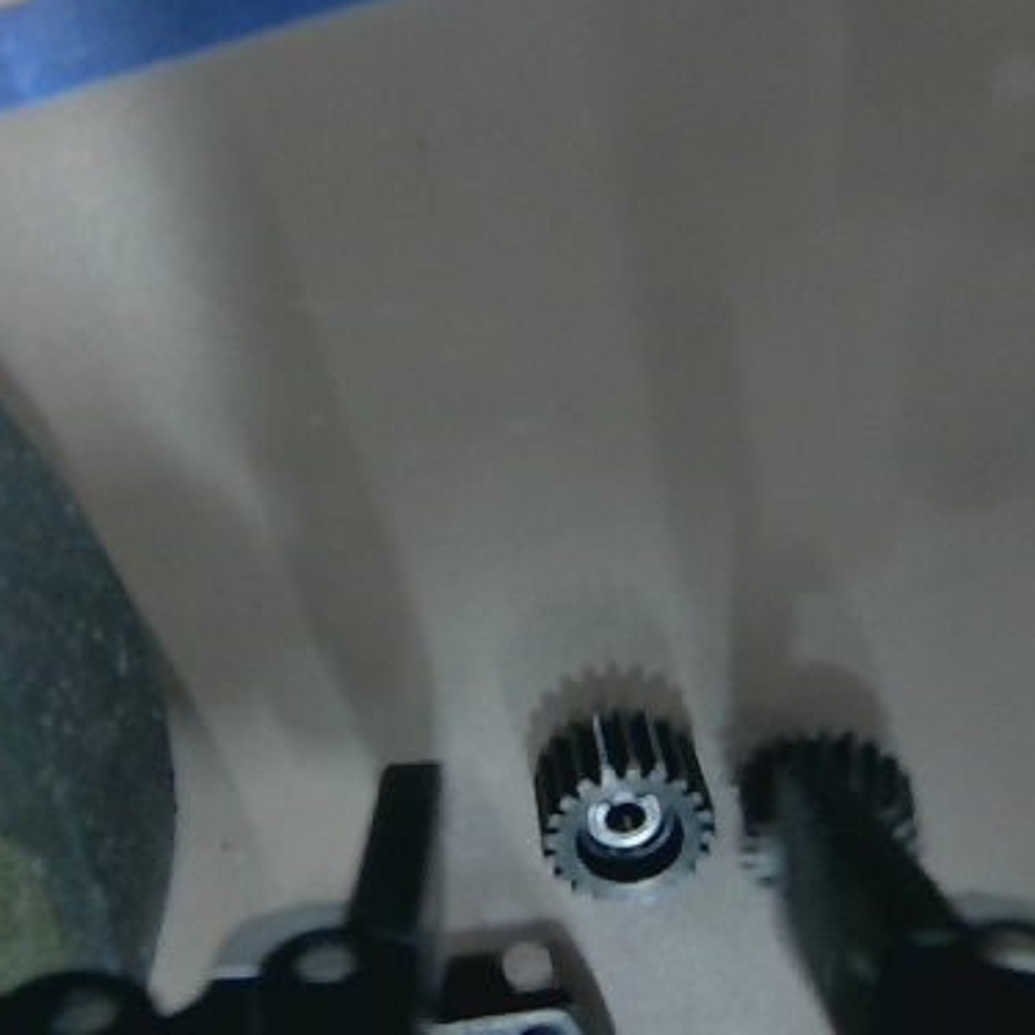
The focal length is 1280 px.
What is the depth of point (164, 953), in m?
0.170
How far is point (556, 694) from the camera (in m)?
0.161
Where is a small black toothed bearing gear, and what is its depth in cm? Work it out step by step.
Pixel: (625, 807)
Edge pixels: (625, 713), (625, 898)
Size in pixels = 898 − 713 = 185 px
Real size ≈ 2.3 cm
Distance = focal length × real size / size in pixels = 1280 × 2.3 / 185 = 15.9 cm
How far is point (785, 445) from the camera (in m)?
0.151
